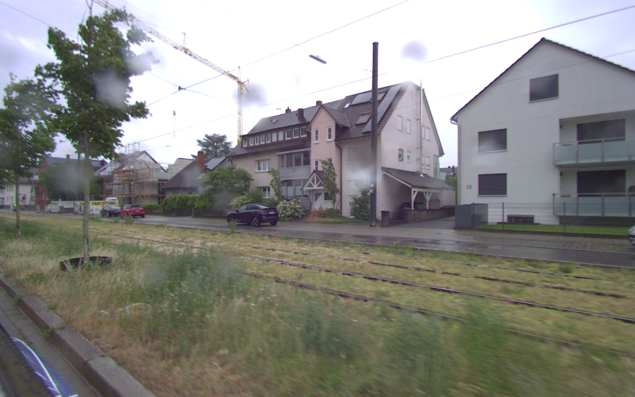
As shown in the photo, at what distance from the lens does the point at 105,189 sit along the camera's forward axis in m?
64.8

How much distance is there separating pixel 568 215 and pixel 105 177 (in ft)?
207

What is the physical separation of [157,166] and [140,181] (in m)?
4.69

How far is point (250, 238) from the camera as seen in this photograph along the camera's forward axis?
15443mm

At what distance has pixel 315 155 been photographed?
30.6 meters

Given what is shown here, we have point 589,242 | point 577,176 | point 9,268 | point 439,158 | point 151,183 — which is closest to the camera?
point 9,268

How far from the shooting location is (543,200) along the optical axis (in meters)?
20.5

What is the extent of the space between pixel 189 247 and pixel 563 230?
1710 cm

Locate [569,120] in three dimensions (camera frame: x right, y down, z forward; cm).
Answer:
(1498, -452, 2047)

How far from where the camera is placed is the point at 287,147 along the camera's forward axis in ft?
109

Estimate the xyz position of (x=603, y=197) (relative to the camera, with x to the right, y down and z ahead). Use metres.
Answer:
(15.18, -0.03, 18.31)

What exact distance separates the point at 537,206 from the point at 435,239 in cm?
991

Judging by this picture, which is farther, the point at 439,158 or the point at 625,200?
the point at 439,158

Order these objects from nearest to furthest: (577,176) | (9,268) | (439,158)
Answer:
(9,268) → (577,176) → (439,158)

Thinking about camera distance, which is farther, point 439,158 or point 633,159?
point 439,158

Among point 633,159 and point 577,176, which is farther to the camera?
point 577,176

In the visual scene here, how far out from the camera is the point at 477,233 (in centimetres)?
1700

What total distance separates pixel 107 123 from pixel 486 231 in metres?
17.1

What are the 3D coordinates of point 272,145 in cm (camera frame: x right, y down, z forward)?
(-474, -535, 3555)

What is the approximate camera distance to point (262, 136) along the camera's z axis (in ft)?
122

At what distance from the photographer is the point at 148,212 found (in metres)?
43.1

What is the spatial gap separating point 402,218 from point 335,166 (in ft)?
26.6

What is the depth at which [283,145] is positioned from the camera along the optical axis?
112ft
